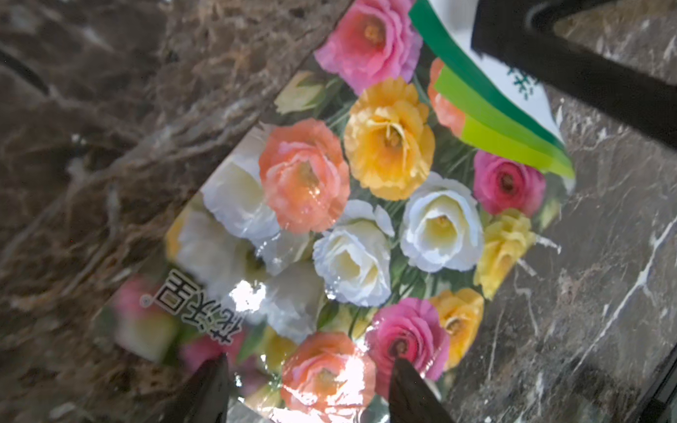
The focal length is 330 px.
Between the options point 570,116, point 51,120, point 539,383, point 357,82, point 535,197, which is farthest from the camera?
point 539,383

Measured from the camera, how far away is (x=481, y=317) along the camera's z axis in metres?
0.158

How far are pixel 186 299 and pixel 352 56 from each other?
0.084 m

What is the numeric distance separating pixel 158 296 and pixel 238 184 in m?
0.035

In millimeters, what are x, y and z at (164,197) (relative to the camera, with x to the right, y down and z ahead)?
(-45, -4, 81)

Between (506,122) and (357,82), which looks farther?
(506,122)

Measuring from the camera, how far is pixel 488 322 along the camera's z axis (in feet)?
0.561

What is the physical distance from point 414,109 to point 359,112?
22 mm

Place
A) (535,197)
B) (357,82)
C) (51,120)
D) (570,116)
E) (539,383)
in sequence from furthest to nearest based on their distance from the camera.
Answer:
(539,383) > (570,116) > (535,197) > (357,82) > (51,120)

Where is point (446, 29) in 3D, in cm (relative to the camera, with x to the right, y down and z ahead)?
(3.8, -6.2, 12.0)

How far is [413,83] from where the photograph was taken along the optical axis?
0.377ft

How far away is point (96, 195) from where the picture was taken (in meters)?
0.073

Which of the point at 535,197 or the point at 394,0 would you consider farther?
the point at 535,197

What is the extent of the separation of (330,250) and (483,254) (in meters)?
0.076

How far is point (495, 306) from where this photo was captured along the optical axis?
0.172 m

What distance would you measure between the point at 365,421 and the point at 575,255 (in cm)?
15.8

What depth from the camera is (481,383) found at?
176 mm

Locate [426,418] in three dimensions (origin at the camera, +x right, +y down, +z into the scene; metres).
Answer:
(0.018, 0.041, 0.076)

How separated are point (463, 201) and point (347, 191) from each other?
0.054 m

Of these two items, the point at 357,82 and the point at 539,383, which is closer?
the point at 357,82

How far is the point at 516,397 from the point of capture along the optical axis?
19.7cm

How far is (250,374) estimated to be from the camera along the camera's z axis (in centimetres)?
10.2

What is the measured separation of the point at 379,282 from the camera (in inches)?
4.75
